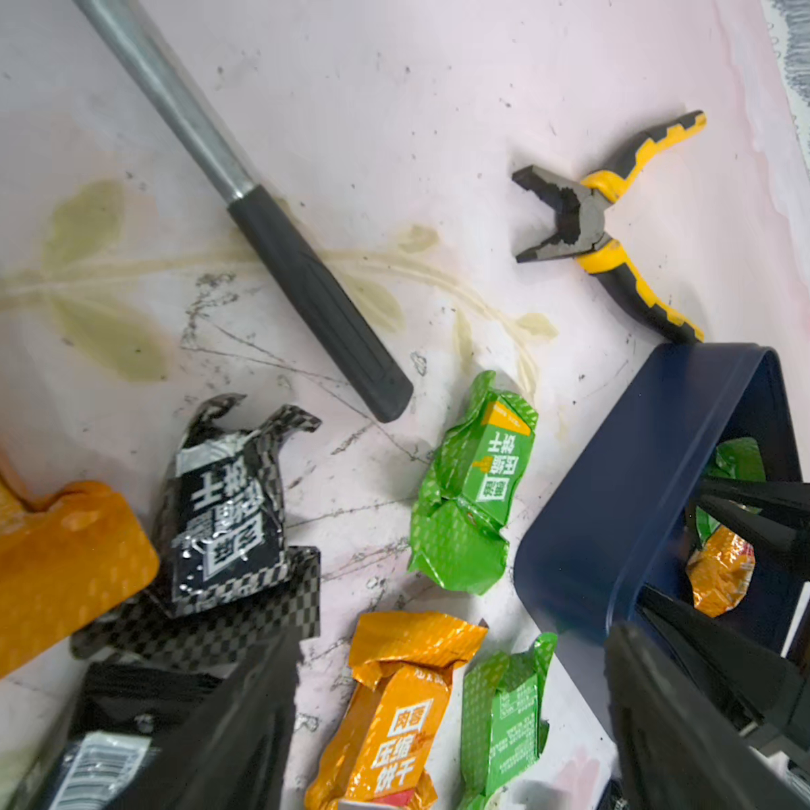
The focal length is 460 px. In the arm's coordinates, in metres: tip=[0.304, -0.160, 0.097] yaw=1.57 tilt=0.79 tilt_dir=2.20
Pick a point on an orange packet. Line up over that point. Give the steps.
Orange packet: at (410, 651)
Where the gripper would land: (321, 554)
Gap right in the image ≈ 0.031 m
Gap up in the image ≈ -0.039 m
Image right, in the arm's axes = (cos(yaw), sin(yaw)) = (cos(1.57), sin(1.57)) = (0.001, 1.000)
Image up, in the arm's axes = (-sin(yaw), cos(yaw)) = (-1.000, 0.001)
Move = gap right × image right + gap up × image up = 0.031 × (0.001, 1.000) + (-0.039) × (-1.000, 0.001) = (0.039, 0.031) m
Target = tip + move = (0.304, -0.160) + (0.039, 0.031) = (0.343, -0.129) m
Distance to move = √(0.039² + 0.031²) = 0.050 m
Lined up already (within 0.02 m)? 0.050 ≥ 0.02, so no
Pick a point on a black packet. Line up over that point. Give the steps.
Black packet: at (217, 538)
Where the gripper would land: (321, 554)
Gap right in the image ≈ -0.033 m
Gap up in the image ≈ 0.014 m
Image right, in the arm's axes = (cos(yaw), sin(yaw)) = (cos(1.57), sin(1.57)) = (0.001, 1.000)
Image up, in the arm's axes = (-sin(yaw), cos(yaw)) = (-1.000, 0.001)
Move = gap right × image right + gap up × image up = -0.033 × (0.001, 1.000) + 0.014 × (-1.000, 0.001) = (-0.014, -0.033) m
Target = tip + move = (0.304, -0.160) + (-0.014, -0.033) = (0.290, -0.193) m
Distance to move = √((-0.014)² + (-0.033)²) = 0.036 m
Lined up already (within 0.02 m)? 0.036 ≥ 0.02, so no
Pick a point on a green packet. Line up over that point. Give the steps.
Green packet: at (482, 457)
Where the gripper would land: (321, 554)
Gap right in the image ≈ 0.062 m
Gap up in the image ≈ 0.025 m
Image right, in the arm's axes = (cos(yaw), sin(yaw)) = (cos(1.57), sin(1.57)) = (0.001, 1.000)
Image up, in the arm's axes = (-sin(yaw), cos(yaw)) = (-1.000, 0.001)
Move = gap right × image right + gap up × image up = 0.062 × (0.001, 1.000) + 0.025 × (-1.000, 0.001) = (-0.025, 0.062) m
Target = tip + move = (0.304, -0.160) + (-0.025, 0.062) = (0.279, -0.098) m
Distance to move = √((-0.025)² + 0.062²) = 0.067 m
Lined up already (within 0.02 m)? 0.067 ≥ 0.02, so no
